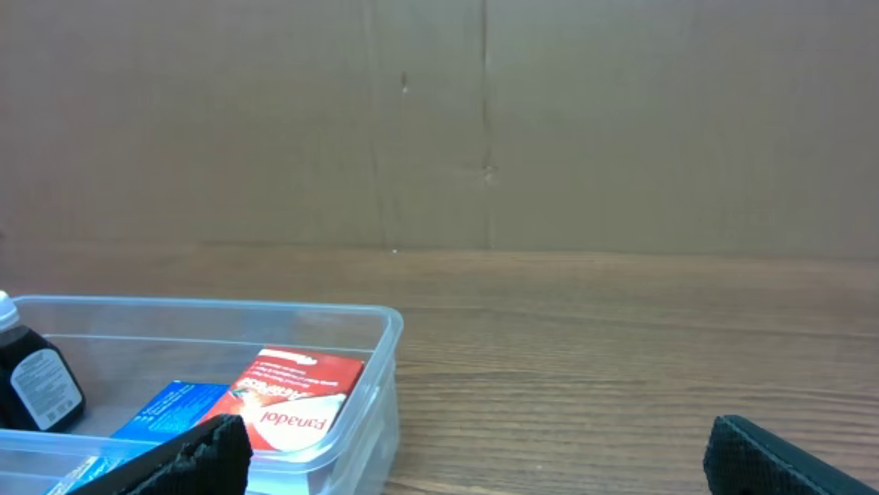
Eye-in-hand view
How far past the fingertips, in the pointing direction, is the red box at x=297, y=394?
15.7 centimetres

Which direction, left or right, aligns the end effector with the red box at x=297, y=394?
left

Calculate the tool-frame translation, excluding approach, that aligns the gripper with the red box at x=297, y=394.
10.4 centimetres to the left, 11.8 centimetres down

